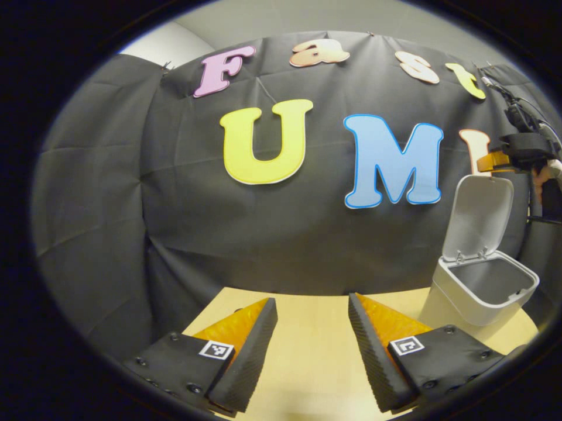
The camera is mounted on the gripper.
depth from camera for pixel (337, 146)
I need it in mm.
about 532 mm

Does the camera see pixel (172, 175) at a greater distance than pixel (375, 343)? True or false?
true

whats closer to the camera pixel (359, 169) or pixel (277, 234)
pixel (359, 169)

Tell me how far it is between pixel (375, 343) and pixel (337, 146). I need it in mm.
about 574 mm

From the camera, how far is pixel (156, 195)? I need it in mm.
about 753 mm

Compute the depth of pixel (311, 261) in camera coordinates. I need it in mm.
about 610 mm

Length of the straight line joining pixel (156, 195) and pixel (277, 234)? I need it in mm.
about 632 mm

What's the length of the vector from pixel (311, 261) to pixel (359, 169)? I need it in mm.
about 375 mm

